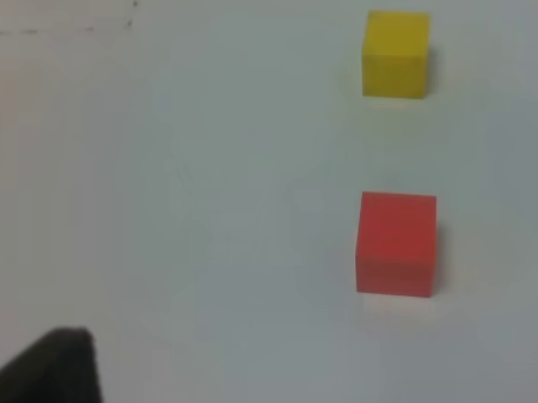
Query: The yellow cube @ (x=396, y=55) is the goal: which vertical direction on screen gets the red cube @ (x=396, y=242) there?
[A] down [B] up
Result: B
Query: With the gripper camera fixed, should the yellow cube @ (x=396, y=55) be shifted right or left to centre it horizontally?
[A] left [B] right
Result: A
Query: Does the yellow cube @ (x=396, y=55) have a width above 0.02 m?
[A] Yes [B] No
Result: A
